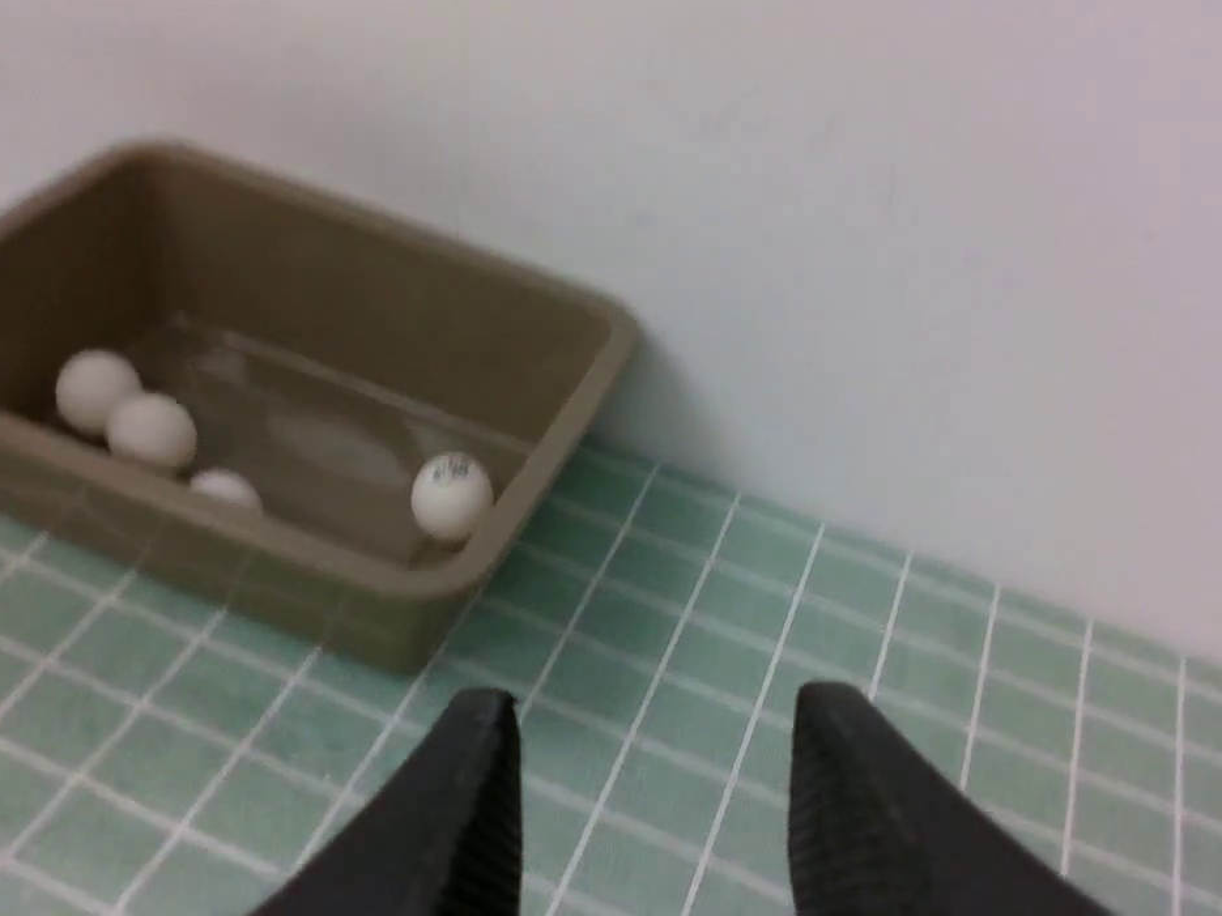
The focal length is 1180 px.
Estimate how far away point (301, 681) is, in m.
0.55
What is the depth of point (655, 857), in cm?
50.6
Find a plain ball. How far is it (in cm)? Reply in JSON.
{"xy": [98, 382], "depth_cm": 59.8}
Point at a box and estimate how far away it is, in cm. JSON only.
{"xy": [360, 349], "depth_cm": 65.7}
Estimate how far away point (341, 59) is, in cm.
59.2
